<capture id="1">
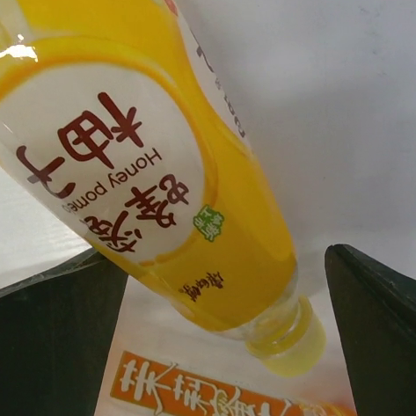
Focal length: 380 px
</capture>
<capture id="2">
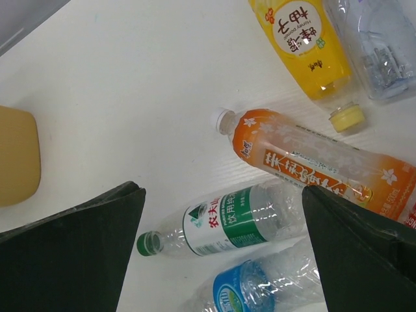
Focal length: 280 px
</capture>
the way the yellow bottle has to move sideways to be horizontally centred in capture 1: right.
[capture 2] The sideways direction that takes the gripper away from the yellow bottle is left.
